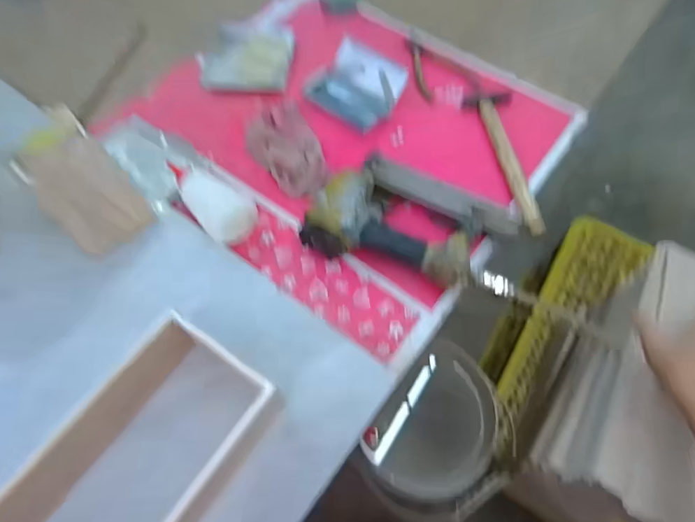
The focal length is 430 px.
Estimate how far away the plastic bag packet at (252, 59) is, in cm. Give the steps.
Endpoints: (197, 57), (293, 57)
Actual span ~ 15.5 cm
Span in pixels = 293 - 197 = 96 px
Distance from the camera = focal length * actual span / span in pixels = 430 * 15.5 / 96 = 69.4 cm
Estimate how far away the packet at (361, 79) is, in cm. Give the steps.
Endpoints: (315, 73), (389, 116)
Actual span ~ 12.8 cm
Span in pixels = sqrt((389 - 315)**2 + (116 - 73)**2) = 86 px
Distance from the camera = focal length * actual span / span in pixels = 430 * 12.8 / 86 = 64.0 cm
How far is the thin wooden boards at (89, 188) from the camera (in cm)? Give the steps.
Endpoints: (49, 145), (126, 242)
Actual span ~ 14.5 cm
Span in pixels = sqrt((126 - 49)**2 + (242 - 145)**2) = 124 px
Distance from the camera = focal length * actual span / span in pixels = 430 * 14.5 / 124 = 50.3 cm
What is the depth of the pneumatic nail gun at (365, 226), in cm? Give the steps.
Endpoints: (299, 235), (519, 223)
Actual span ~ 26.4 cm
Span in pixels = sqrt((519 - 299)**2 + (235 - 223)**2) = 220 px
Distance from the camera = focal length * actual span / span in pixels = 430 * 26.4 / 220 = 51.6 cm
